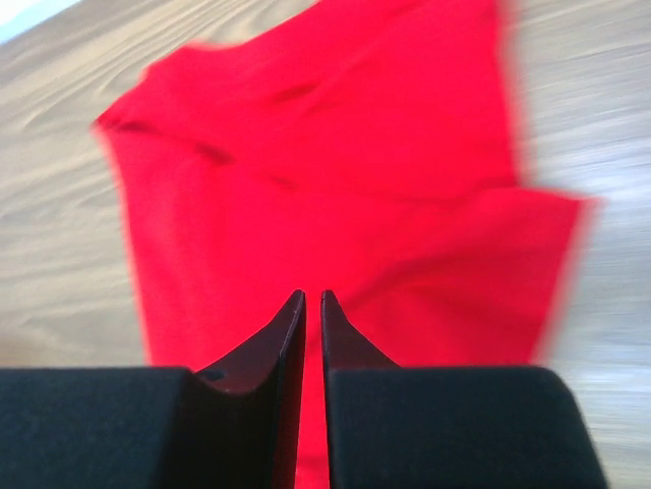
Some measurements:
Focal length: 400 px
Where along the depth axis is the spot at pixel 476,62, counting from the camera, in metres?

About 0.173 metres

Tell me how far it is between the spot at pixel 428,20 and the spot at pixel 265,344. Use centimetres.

About 15.2 centimetres

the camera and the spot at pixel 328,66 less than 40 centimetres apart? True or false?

True

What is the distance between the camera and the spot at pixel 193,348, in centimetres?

About 26.0 centimetres

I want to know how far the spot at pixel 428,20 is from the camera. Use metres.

About 0.169 metres

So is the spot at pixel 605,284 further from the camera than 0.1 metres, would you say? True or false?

True

